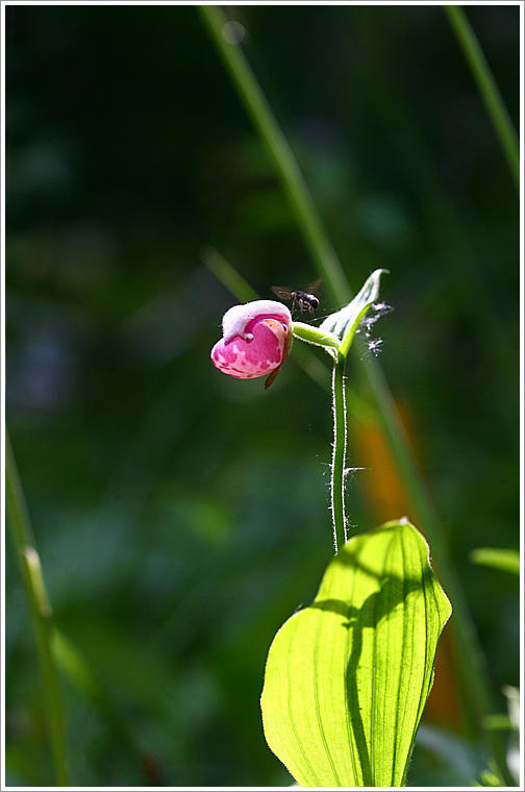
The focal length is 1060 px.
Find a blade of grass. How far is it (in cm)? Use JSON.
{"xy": [370, 366], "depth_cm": 36.2}
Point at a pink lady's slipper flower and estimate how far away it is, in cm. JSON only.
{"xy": [254, 341], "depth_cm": 25.6}
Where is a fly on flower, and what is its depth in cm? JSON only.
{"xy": [300, 296], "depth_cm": 31.1}
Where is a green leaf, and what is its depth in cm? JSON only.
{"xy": [357, 665], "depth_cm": 25.3}
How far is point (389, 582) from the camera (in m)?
0.248
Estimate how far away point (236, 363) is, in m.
0.256
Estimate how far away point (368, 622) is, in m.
0.250
